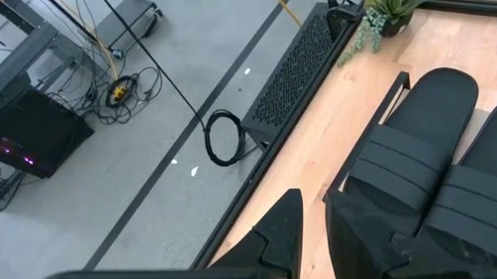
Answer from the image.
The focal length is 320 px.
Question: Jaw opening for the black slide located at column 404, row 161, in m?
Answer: 0.082 m

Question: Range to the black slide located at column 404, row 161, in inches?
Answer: 12.9 in

